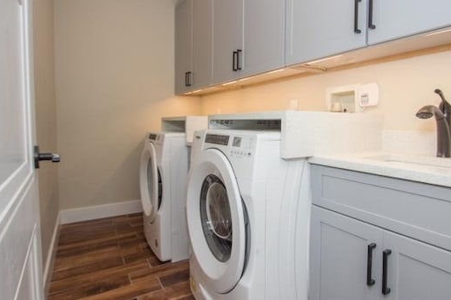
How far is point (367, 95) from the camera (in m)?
1.529
